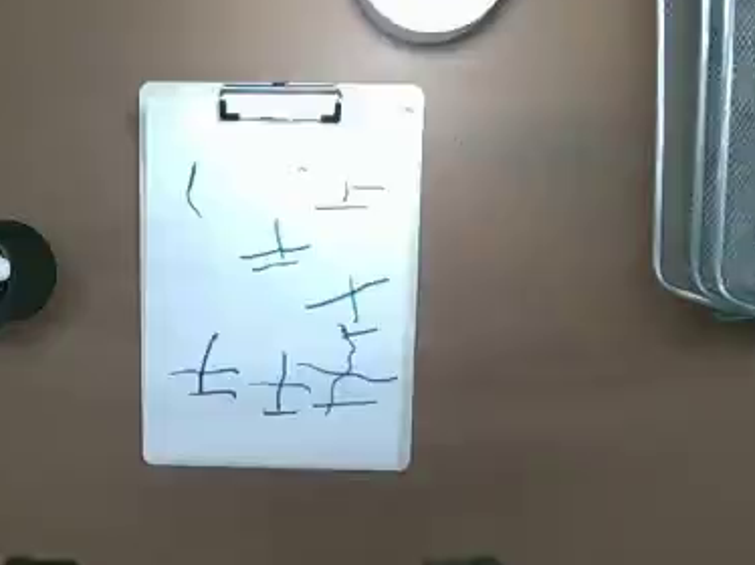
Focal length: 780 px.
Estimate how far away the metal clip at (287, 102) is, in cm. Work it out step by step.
Physical span ≈ 9.5 cm
Opposite edges: (218, 100), (341, 104)
Apparent span = √((341 - 218)² + (104 - 100)²) = 123 px
Distance from the camera = focal length · physical span / apparent span = 780 · 9.5 / 123 = 60.2 cm
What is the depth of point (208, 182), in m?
0.616
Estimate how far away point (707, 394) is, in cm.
62.9
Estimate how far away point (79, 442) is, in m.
0.651
